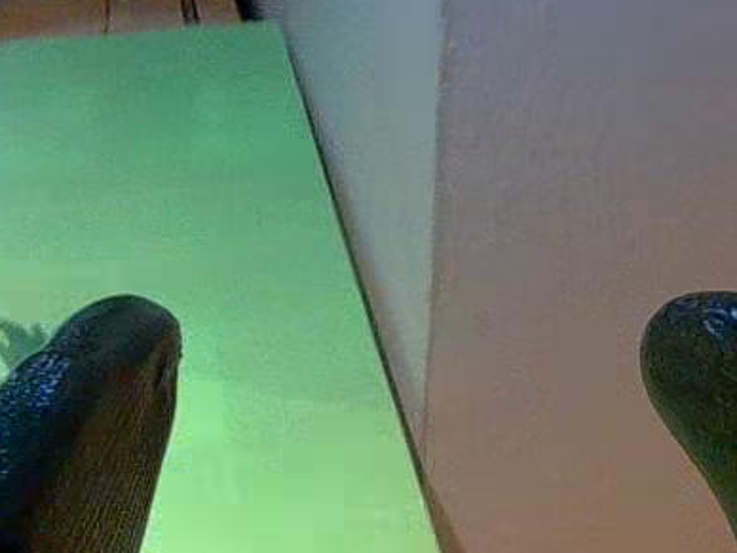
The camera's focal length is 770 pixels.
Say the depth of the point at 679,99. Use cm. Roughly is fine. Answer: The depth is 24 cm.
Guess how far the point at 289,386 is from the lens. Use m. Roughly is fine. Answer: About 0.35 m.
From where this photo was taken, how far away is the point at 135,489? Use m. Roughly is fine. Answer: The camera is 0.08 m from the point at 135,489.
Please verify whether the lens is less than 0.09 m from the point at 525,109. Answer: no
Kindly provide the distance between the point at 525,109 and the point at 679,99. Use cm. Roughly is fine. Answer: The distance is about 5 cm.
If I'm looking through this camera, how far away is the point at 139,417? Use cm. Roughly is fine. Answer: I'd estimate 8 cm.
